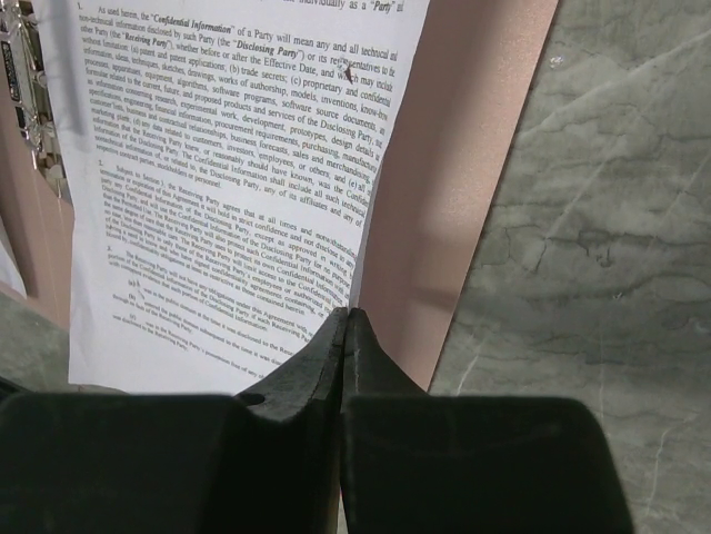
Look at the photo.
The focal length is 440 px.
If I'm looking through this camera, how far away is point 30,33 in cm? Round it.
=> Roughly 21 cm
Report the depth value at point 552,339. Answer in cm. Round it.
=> Roughly 15 cm
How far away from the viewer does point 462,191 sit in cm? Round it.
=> Roughly 14 cm
